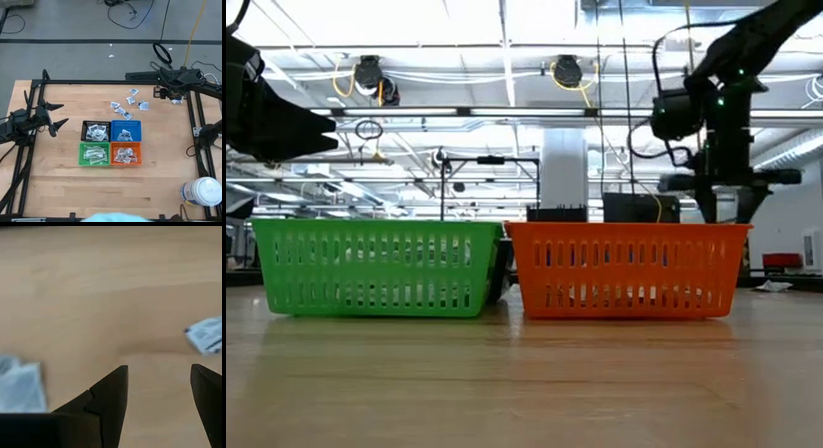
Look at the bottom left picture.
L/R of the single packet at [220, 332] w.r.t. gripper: right
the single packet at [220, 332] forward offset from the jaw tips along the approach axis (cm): 8.3
